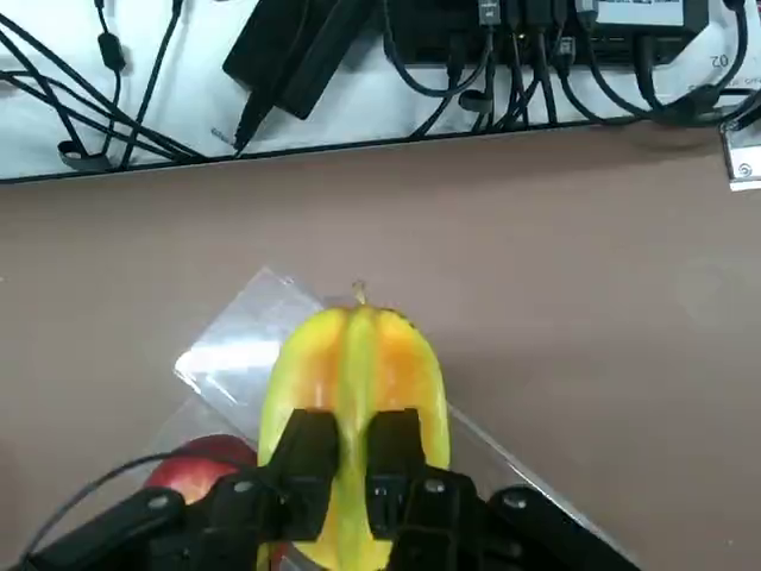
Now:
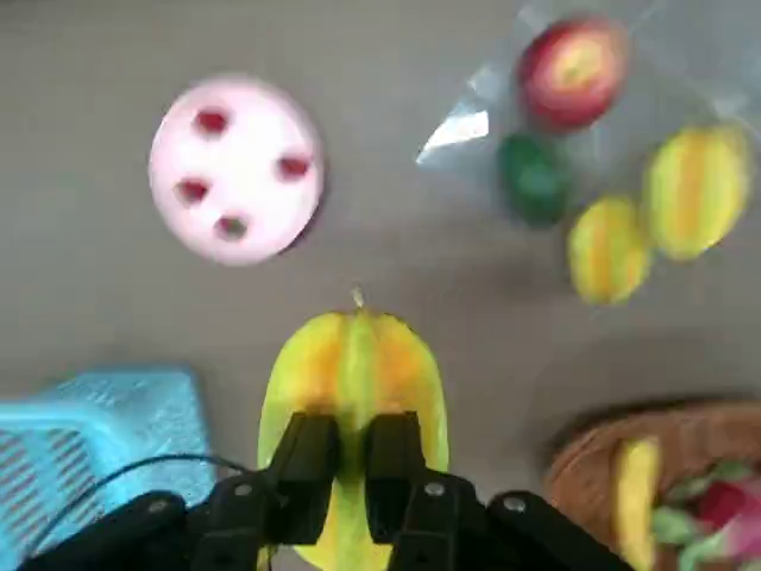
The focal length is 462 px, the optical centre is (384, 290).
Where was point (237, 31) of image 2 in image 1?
out of view
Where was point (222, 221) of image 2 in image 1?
out of view
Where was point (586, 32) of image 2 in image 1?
[211, 475]
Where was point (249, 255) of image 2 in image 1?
out of view
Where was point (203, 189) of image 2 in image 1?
out of view
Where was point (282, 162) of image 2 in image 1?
out of view
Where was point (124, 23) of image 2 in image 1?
out of view
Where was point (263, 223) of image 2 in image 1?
out of view
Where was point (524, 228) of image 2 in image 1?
out of view
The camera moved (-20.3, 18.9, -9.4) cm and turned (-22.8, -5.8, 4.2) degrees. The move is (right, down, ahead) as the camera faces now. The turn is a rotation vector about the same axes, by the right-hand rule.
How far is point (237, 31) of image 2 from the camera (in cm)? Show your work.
In image 1: out of view, so can't triangulate
Estimated depth ≈ 50.4 cm
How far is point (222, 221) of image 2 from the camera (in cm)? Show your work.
In image 1: out of view, so can't triangulate
Estimated depth ≈ 55.2 cm
